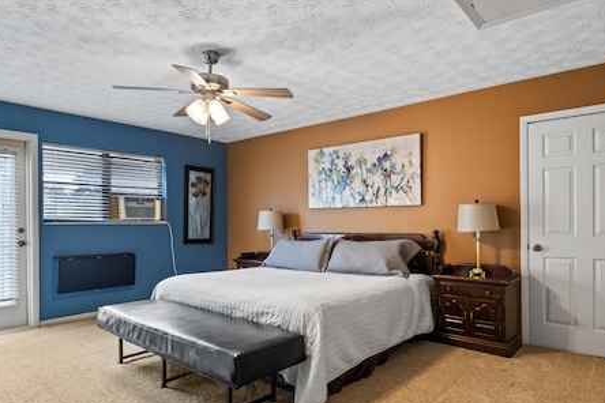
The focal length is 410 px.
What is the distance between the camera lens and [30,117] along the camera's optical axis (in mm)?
4477

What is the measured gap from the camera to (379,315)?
10.1 feet

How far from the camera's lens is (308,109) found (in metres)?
4.72

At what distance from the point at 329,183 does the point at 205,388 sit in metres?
3.00

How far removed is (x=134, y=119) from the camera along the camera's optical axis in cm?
505

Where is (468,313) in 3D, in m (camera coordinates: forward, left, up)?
(3.62, -1.47, -1.00)

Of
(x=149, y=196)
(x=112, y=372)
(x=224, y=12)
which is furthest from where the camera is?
(x=149, y=196)

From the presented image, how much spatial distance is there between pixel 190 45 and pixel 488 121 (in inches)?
109

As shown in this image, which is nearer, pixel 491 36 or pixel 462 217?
pixel 491 36

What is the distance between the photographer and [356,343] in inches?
110

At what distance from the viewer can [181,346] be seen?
2.42 meters

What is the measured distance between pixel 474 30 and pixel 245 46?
159 centimetres

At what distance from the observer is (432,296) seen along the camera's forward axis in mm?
3855

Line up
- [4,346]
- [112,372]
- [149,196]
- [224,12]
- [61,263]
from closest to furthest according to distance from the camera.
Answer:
[224,12], [112,372], [4,346], [61,263], [149,196]

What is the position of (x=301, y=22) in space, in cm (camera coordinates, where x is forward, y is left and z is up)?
(270, 1, 114)

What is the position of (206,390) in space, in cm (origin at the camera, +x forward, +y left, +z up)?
(276, 66, -130)

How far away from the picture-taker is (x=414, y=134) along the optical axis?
446 cm

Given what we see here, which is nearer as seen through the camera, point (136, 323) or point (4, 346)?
point (136, 323)

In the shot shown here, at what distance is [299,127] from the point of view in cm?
552

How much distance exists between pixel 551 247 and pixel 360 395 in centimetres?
219

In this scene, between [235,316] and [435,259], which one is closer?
[235,316]

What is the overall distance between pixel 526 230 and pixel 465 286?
2.47 feet

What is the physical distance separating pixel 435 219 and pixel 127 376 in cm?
320
